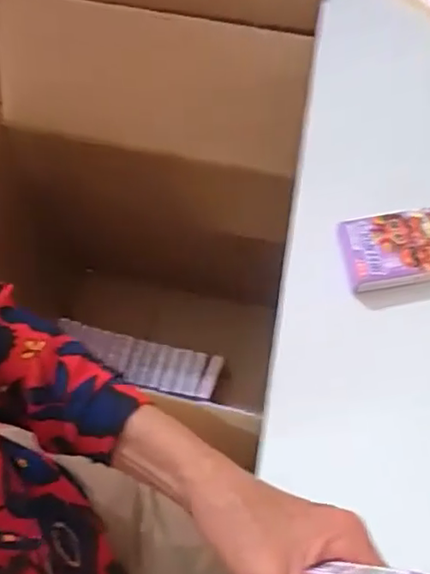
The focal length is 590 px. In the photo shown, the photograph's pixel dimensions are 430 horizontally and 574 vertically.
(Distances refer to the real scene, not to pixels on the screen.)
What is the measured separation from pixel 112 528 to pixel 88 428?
224mm

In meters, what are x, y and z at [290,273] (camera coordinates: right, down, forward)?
(0.112, -0.019, 0.863)

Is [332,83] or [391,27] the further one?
[332,83]

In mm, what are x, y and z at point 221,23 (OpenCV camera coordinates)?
(9, -327, 754)

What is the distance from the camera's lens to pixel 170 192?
87.2 cm

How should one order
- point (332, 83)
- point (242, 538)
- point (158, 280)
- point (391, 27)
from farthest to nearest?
1. point (158, 280)
2. point (332, 83)
3. point (391, 27)
4. point (242, 538)

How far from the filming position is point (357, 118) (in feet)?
2.559

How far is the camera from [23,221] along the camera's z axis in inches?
39.49

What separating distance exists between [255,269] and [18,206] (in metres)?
0.419

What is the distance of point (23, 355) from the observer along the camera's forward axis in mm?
363

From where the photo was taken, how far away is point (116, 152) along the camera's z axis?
83.4 cm

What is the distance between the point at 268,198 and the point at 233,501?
1.916 feet

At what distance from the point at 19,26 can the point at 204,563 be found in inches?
29.44

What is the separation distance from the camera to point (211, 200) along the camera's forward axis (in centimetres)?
86.7

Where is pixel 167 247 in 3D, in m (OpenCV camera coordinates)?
(-0.086, -0.070, 1.076)

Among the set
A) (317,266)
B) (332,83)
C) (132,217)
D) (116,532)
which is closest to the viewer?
(116,532)

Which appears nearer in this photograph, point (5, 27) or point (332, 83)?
point (332, 83)

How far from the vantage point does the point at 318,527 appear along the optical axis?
0.968ft

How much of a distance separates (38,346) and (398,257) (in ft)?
1.064

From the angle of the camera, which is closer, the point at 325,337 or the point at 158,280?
the point at 325,337

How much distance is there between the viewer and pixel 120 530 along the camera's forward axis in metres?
0.537

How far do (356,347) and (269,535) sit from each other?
0.552m

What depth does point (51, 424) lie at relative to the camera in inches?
14.46
